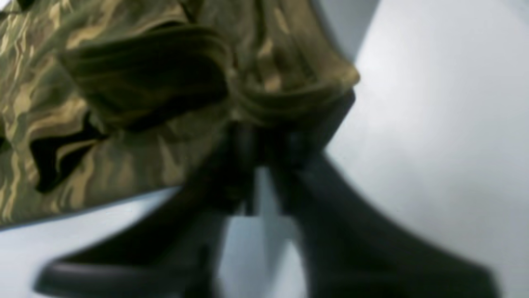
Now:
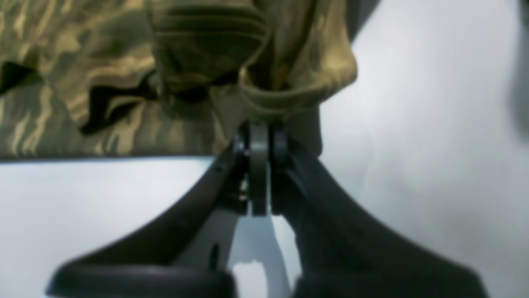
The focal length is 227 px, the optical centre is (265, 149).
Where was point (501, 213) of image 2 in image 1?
out of view
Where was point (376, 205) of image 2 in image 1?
out of view
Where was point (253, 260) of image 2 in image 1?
out of view
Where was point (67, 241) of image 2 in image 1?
out of view
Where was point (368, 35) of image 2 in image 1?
[344, 136]
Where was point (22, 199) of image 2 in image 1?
out of view
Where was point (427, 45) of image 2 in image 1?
[433, 140]
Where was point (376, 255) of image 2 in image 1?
on the gripper
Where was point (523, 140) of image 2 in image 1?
out of view
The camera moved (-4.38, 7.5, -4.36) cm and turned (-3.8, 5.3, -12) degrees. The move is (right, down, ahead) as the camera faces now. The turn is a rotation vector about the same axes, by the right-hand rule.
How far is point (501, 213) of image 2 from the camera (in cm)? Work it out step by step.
Same point in image 1: out of view, so can't triangulate
Depth by eye ≈ 12.6 cm
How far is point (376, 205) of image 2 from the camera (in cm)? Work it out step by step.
Same point in image 1: out of view, so can't triangulate
Depth by eye ≈ 13.8 cm
